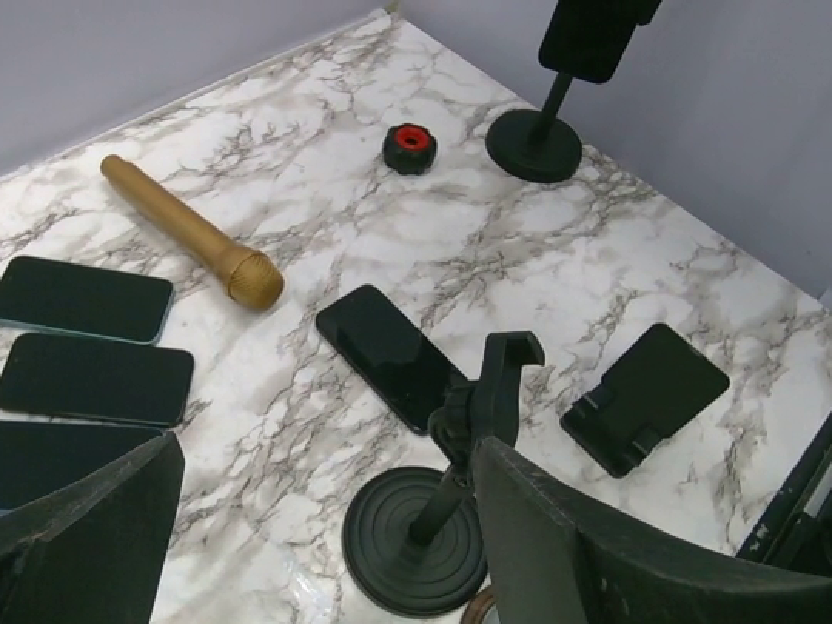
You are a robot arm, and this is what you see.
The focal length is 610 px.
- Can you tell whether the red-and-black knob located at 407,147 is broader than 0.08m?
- no
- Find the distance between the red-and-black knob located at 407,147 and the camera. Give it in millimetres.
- 639mm
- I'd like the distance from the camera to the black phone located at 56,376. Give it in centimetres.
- 48.2cm
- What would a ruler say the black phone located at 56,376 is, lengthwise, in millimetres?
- 148mm
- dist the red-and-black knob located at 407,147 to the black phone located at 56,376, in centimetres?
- 41.4cm
